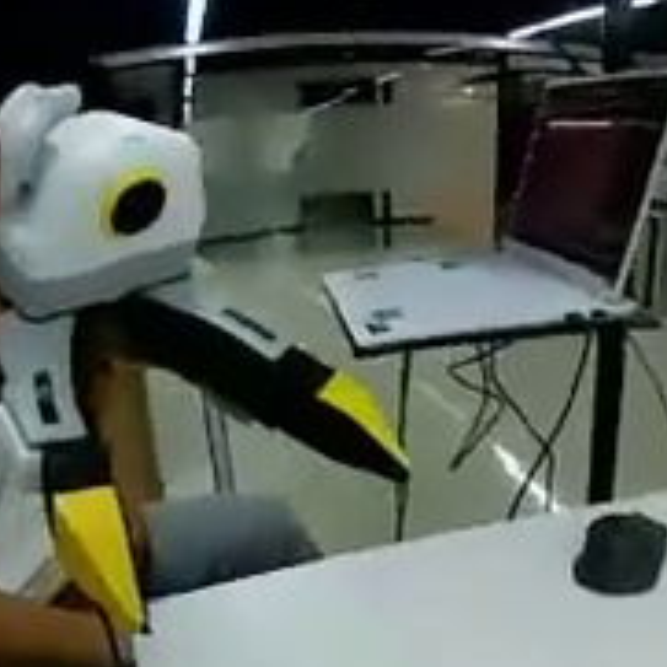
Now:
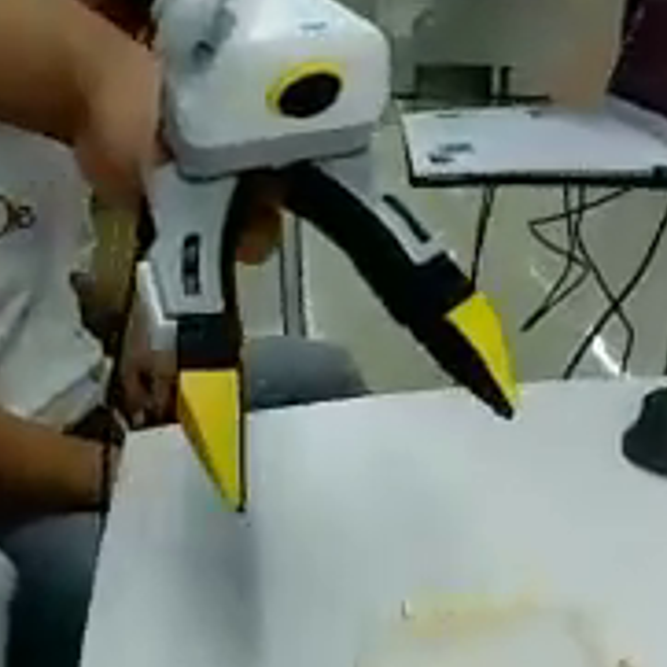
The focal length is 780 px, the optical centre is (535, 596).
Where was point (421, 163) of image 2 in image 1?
[363, 336]
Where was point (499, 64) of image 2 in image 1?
[379, 189]
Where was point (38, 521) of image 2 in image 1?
out of view
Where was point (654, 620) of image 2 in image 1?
out of view
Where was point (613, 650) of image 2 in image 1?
out of view
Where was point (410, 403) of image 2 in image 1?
[383, 555]
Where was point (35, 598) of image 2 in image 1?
out of view
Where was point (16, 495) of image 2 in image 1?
out of view
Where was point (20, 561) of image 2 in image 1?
out of view
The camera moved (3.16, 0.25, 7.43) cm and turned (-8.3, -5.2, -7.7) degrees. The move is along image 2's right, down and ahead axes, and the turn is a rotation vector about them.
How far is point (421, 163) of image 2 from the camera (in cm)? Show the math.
Same point in image 1: (363, 336)
Lens distortion: too large to triangulate
Estimated depth: about 55.8 cm
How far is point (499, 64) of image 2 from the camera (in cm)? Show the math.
Same point in image 1: (379, 189)
Lens distortion: too large to triangulate
Estimated depth: about 437.0 cm
